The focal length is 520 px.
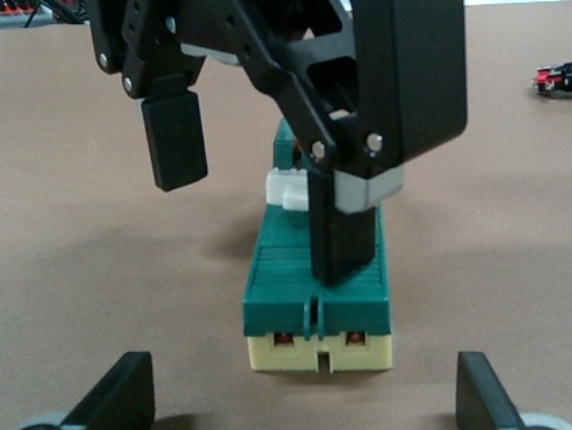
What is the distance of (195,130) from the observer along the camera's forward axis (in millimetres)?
208

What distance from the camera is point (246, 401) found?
0.518 feet

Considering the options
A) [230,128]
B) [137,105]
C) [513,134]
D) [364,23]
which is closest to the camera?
[364,23]

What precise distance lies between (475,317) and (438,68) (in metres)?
0.096

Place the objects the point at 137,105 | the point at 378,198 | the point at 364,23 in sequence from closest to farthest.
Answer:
1. the point at 364,23
2. the point at 378,198
3. the point at 137,105

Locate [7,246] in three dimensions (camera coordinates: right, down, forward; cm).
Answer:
(-12.4, 1.3, 24.7)

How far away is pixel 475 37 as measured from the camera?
52.7 centimetres

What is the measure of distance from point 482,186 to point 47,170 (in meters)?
0.245

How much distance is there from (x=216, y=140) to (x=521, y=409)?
0.799 feet

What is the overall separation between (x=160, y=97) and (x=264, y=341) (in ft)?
0.322

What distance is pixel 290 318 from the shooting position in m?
0.152

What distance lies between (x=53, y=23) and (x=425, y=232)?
739mm

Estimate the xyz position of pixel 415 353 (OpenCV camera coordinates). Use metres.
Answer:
(0.041, 0.044, 0.166)

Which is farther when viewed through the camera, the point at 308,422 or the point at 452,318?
the point at 452,318

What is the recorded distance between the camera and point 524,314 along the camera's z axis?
17.5 cm

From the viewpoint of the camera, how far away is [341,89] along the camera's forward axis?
0.479ft

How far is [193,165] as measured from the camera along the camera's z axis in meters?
0.213

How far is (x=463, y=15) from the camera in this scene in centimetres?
12.0

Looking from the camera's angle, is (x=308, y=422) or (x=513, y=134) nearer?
(x=308, y=422)

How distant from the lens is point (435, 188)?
0.258 metres

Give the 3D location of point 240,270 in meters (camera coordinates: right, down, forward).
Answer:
(-0.018, 0.022, 0.214)

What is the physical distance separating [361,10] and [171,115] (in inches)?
4.21

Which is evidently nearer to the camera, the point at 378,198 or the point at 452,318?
the point at 378,198
